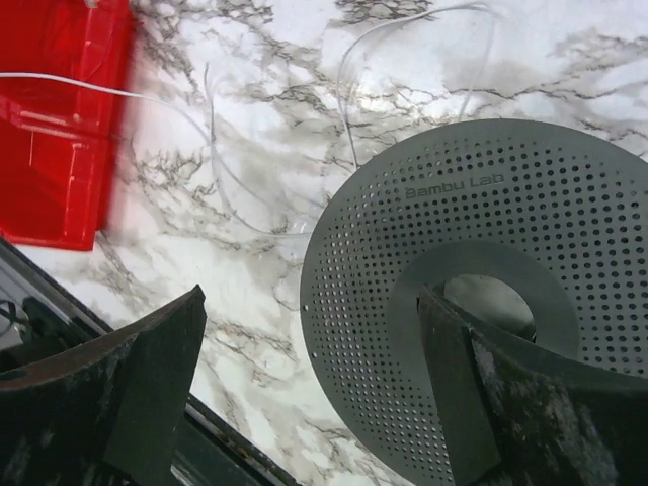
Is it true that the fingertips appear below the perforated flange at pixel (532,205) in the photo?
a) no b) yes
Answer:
b
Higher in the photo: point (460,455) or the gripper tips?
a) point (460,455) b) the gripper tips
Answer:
b
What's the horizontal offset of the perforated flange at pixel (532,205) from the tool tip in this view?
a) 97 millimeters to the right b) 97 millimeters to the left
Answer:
a
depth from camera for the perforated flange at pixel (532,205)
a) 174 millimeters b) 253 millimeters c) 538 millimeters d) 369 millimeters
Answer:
a
